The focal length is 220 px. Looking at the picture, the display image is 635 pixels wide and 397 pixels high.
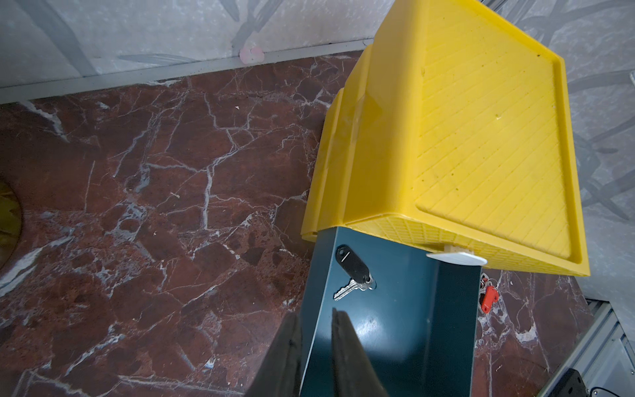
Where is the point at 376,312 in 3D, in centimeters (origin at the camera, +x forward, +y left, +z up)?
(27.0, -7.4, -13.0)

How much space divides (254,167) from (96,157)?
0.624ft

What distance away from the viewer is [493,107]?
18.0 centimetres

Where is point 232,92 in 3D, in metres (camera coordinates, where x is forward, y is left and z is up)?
(0.348, 0.131, 0.153)

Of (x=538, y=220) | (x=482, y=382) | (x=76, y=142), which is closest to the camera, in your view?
(x=538, y=220)

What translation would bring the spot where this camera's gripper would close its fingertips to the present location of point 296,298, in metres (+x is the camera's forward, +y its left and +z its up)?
(0.223, 0.027, -0.084)

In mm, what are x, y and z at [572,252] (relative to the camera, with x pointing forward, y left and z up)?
(177, -206, -41)

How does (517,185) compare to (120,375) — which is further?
(120,375)

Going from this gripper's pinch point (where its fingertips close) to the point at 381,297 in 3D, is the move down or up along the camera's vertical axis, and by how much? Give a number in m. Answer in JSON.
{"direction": "down", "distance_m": 0.064}

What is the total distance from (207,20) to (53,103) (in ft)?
0.707

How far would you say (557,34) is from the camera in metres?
0.476

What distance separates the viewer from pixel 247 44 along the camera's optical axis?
0.374 m

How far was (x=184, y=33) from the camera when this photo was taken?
314mm

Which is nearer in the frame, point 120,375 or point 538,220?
point 538,220

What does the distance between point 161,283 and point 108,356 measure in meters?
0.082

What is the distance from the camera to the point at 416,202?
0.137 metres

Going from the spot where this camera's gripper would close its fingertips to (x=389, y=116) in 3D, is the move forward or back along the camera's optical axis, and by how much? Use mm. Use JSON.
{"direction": "forward", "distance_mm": 64}

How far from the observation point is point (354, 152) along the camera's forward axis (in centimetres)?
20.7

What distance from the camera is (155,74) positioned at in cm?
32.4

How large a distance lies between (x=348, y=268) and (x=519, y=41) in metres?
0.274

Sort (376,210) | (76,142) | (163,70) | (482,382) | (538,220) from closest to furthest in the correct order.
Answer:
(376,210) < (538,220) < (76,142) < (163,70) < (482,382)

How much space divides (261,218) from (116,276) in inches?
6.94

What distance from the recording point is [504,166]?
0.561ft

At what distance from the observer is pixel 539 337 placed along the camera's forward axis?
1.471ft

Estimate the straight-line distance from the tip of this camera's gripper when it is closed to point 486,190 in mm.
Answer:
149

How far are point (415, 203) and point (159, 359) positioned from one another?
32.1 centimetres

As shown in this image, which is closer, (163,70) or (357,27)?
(163,70)
